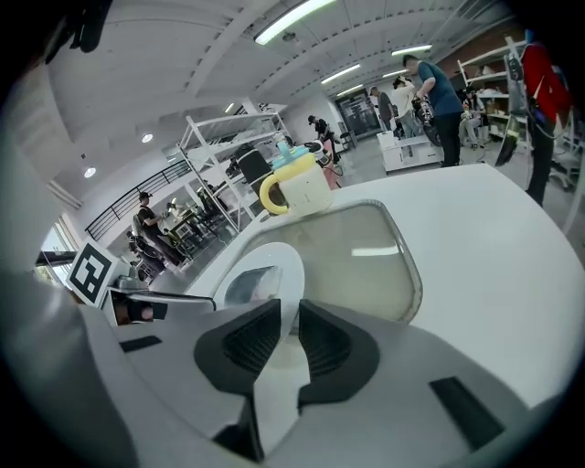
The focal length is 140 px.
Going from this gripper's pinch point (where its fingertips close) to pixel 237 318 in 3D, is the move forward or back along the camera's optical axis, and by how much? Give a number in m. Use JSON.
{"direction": "back", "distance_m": 0.037}

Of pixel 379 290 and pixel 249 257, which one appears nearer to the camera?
pixel 379 290

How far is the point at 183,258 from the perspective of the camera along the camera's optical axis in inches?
102.09

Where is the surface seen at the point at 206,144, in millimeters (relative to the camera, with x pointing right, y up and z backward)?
(-1039, 1054, -1353)

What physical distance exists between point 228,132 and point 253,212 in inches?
59.43

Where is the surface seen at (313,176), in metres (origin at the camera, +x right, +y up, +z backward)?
(0.050, 0.125, -0.300)

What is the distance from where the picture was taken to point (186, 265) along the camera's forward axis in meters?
2.423

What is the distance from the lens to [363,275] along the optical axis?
0.507 feet

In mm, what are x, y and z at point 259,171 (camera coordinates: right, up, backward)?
(-102, 188, -405)

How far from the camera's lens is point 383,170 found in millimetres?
2030

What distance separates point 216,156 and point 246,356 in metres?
2.049

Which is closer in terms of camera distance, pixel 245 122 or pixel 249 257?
pixel 249 257

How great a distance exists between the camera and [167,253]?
7.884 feet

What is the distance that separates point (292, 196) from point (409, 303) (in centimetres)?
29.7

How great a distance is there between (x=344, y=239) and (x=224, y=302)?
19.8cm

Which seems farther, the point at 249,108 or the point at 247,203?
the point at 249,108

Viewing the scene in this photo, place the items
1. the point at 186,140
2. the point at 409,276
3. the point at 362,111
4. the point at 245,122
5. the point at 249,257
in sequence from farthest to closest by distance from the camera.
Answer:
the point at 362,111 > the point at 245,122 > the point at 186,140 > the point at 249,257 > the point at 409,276

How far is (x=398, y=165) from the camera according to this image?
1.702 m

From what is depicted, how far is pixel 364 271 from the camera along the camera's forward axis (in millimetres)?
159

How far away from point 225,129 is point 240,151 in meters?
2.119

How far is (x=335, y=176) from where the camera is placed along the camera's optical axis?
1.785 meters

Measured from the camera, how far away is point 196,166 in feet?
5.543

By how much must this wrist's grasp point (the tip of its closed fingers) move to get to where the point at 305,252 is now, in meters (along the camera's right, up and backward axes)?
(0.032, 0.015, -0.139)

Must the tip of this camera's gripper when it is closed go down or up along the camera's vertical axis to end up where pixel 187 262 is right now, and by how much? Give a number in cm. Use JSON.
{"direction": "down", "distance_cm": 61.6}

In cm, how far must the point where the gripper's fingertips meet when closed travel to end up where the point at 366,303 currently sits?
9.1

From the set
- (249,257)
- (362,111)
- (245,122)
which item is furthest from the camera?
(362,111)

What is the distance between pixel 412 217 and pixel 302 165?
0.773 ft
